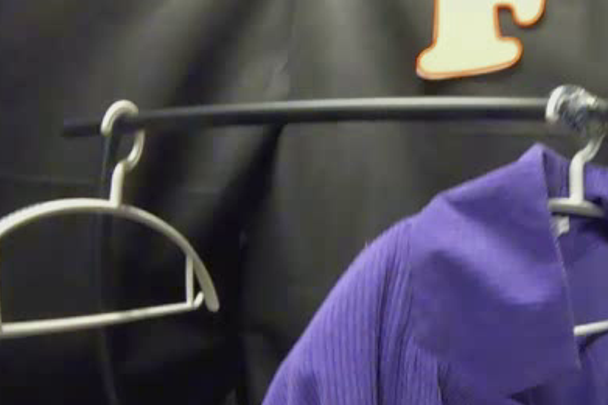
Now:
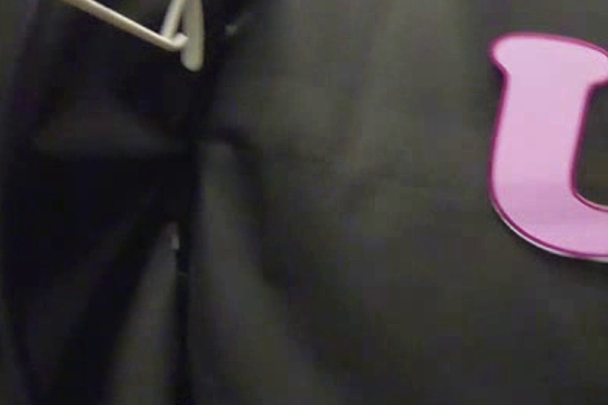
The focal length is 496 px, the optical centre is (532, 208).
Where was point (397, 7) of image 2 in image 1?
[369, 205]
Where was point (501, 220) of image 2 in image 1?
hidden
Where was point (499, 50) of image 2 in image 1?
hidden
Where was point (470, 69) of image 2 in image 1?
hidden
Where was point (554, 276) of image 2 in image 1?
out of view
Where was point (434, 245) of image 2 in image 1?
hidden
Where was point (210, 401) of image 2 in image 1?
out of view
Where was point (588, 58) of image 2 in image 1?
hidden
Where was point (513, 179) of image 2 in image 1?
hidden
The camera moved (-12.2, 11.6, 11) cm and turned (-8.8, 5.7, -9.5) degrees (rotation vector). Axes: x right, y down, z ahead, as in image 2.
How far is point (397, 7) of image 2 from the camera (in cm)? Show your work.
Same point in image 1: (369, 205)
Lens distortion: too large to triangulate
Estimated depth ≈ 51.4 cm
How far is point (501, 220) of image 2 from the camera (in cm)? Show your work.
Same point in image 1: hidden, so can't triangulate
Estimated depth ≈ 52.5 cm
